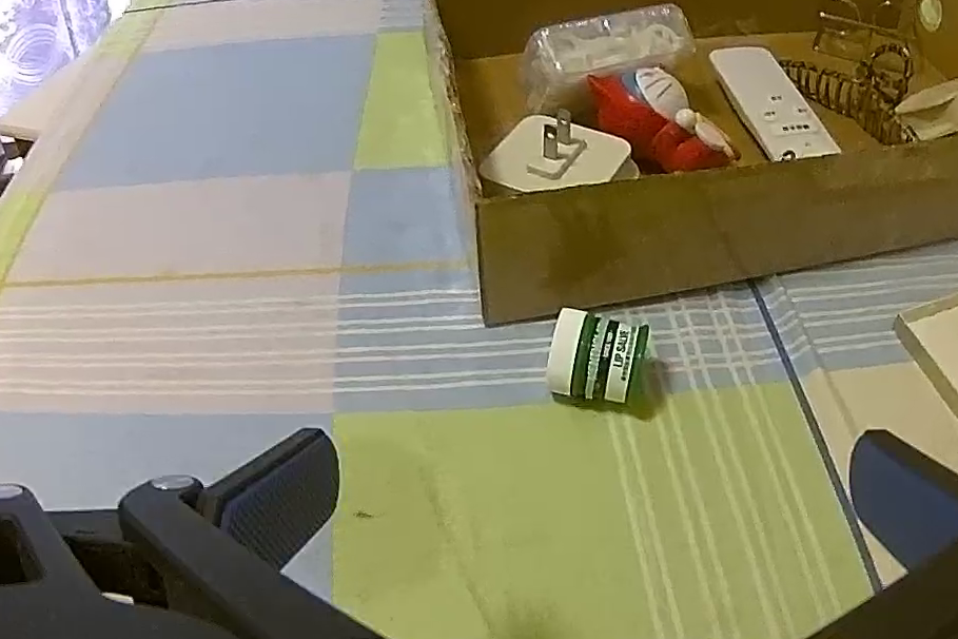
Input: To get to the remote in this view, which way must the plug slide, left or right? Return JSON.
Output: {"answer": "right"}
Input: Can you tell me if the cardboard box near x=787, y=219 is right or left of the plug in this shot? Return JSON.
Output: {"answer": "right"}
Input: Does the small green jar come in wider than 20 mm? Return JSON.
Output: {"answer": true}
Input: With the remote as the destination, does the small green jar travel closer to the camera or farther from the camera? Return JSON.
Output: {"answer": "farther"}
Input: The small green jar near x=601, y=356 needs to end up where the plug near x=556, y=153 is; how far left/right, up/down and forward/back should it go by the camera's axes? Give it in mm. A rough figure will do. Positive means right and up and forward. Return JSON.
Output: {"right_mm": -18, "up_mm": 77, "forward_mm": 65}
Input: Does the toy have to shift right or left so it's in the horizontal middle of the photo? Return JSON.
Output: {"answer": "left"}
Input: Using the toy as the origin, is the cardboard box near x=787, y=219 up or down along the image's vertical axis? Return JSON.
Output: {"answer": "down"}
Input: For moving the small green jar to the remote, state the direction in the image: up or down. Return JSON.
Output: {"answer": "up"}
